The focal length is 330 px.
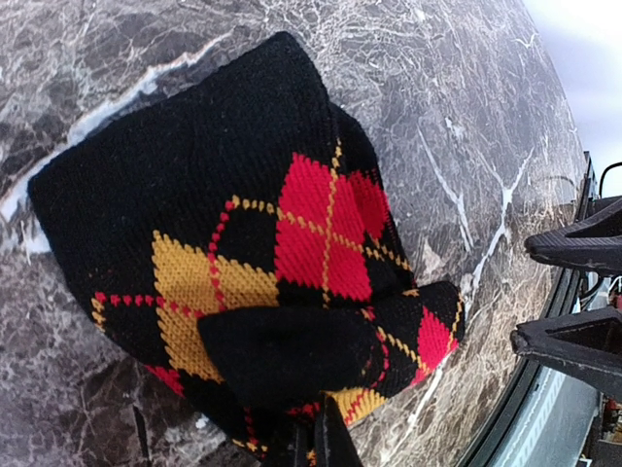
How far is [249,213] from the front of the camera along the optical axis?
0.088m

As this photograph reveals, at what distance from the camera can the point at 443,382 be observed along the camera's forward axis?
0.146 meters

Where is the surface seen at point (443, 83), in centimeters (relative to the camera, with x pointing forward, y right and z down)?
(17.0, 8.3, -8.9)

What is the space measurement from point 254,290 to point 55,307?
5.5 cm

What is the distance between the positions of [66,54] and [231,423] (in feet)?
0.384

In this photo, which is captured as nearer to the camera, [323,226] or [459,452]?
[323,226]

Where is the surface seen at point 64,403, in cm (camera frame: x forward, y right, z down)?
(6.6, -6.4, 4.5)

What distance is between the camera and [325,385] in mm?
81

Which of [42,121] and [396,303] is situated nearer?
[42,121]

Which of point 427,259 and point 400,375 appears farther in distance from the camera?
point 427,259

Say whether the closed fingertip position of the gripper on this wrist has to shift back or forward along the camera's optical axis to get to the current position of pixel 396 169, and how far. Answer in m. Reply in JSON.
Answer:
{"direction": "forward", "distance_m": 0.045}

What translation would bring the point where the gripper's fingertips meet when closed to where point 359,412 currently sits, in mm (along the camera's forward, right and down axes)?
(3, 16, 3)

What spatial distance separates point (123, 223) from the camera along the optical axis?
75 mm

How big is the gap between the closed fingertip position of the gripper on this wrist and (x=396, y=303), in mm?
44

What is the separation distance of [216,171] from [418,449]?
0.505 feet

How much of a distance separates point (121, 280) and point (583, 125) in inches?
26.56

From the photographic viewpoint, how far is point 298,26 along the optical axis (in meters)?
0.118

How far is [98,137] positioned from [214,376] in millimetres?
68

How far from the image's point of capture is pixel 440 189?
6.07 inches

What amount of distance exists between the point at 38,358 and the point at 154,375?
0.109ft

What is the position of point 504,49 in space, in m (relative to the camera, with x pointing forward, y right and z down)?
(0.250, 0.198, -0.181)

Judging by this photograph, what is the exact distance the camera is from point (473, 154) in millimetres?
178

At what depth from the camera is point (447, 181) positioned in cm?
15.8

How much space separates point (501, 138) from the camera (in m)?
0.207

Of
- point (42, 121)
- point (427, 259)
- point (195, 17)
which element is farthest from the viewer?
point (427, 259)

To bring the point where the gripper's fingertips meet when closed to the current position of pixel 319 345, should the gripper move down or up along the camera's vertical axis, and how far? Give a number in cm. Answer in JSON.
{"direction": "up", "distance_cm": 2.6}

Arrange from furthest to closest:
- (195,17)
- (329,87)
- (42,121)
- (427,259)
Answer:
(427,259)
(329,87)
(195,17)
(42,121)
